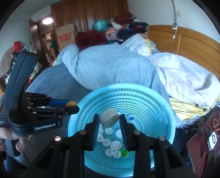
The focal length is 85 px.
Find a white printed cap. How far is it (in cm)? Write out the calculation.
Position in the image: (109, 118)
Endpoints: (101, 124), (117, 111)
Size in pixels = √((117 - 101)² + (124 - 111)²) = 21 px
Physical size ≈ 2.9 cm
Depth = focal length · physical size / size in pixels = 85 · 2.9 / 21 = 11.7 cm
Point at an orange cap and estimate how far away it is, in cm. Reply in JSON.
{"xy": [70, 103], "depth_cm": 18.4}
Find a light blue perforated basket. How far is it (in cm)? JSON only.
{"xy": [169, 118], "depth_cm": 21.8}
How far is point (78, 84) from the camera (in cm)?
65.1
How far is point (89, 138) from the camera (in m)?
0.071
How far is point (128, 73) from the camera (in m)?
0.462
